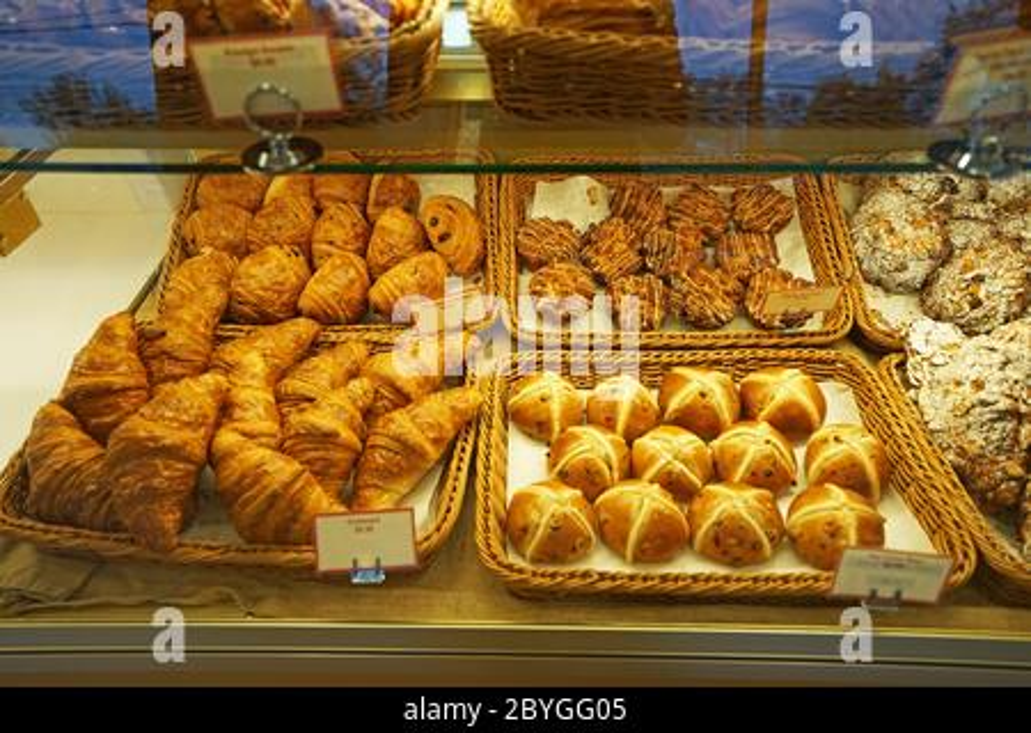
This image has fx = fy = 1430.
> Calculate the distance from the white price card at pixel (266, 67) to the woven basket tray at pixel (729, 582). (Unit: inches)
around 21.2 inches
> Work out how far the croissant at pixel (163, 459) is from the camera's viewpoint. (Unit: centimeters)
around 115.7 centimeters
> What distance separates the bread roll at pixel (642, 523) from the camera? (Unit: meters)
around 1.164 meters
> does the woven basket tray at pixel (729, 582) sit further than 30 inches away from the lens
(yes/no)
yes
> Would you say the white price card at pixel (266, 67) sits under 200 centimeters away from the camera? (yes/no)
yes
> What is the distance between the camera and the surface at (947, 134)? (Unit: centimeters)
around 101.5 centimeters
